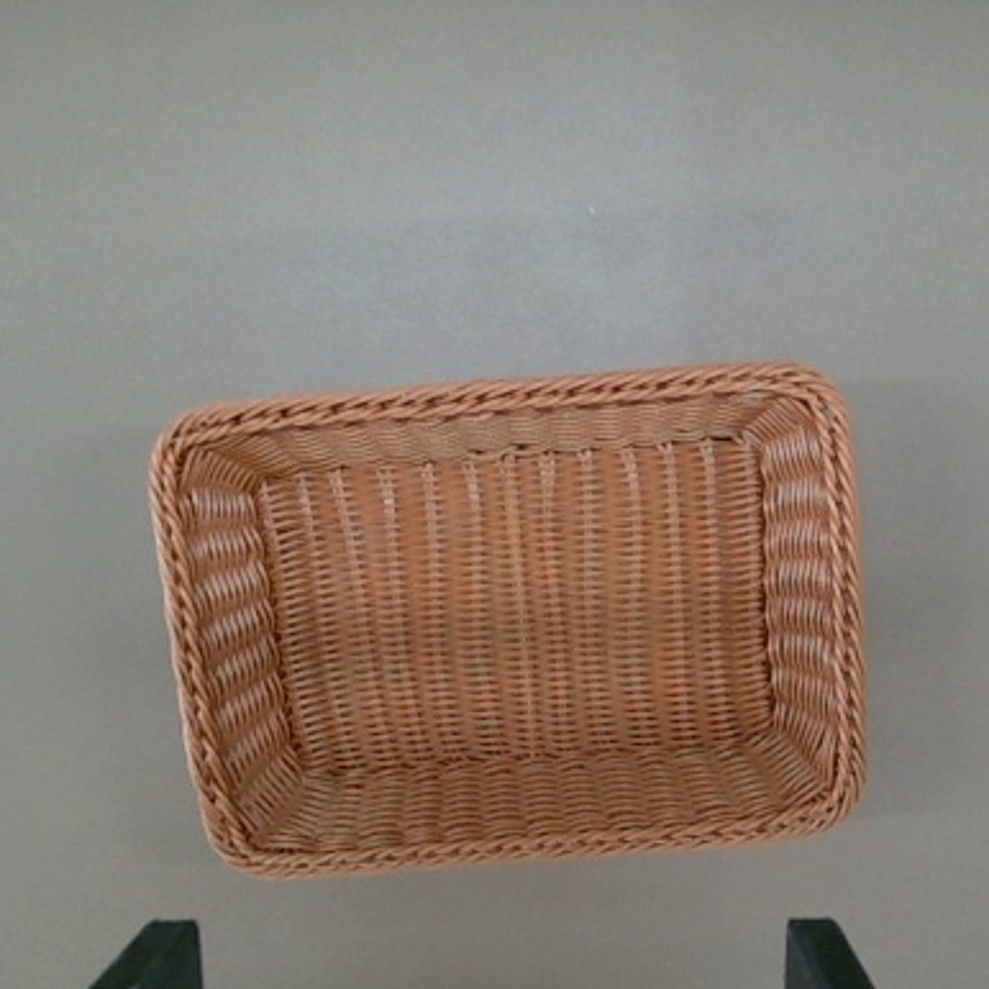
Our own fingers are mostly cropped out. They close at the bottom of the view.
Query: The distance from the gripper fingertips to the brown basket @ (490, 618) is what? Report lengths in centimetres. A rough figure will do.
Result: 39 cm
